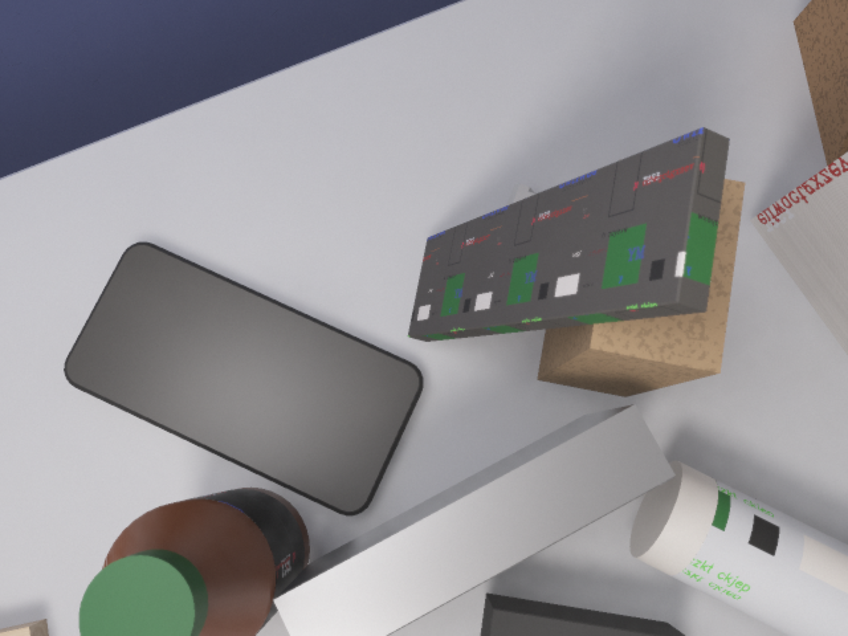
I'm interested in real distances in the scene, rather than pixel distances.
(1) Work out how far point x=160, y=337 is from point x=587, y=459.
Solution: 189 millimetres
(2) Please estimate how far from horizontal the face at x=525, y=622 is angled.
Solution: 1°
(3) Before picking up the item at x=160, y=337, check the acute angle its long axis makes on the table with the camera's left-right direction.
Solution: 25°
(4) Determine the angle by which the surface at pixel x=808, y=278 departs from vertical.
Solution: 0°
